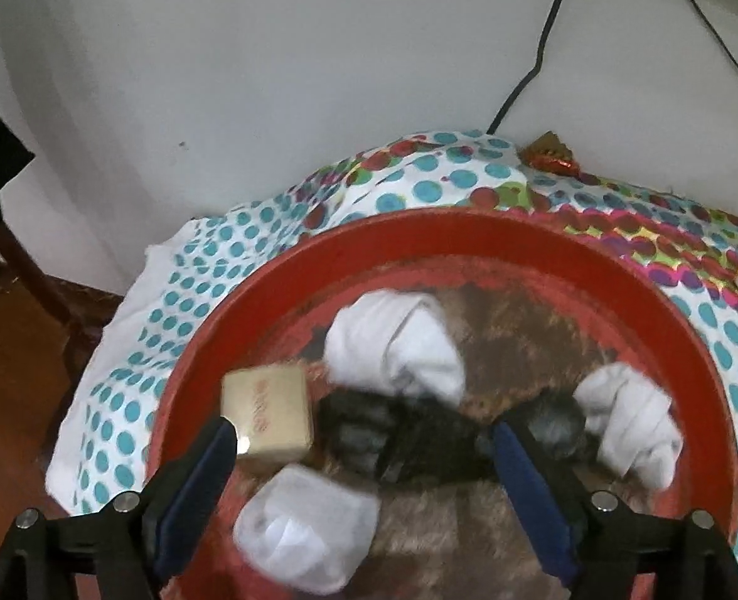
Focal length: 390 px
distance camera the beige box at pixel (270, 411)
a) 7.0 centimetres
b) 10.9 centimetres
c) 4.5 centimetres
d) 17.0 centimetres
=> d
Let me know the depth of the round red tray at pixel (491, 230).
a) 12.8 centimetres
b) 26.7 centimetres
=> b
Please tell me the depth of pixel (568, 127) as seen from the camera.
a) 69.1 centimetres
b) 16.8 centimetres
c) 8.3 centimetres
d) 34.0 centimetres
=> d
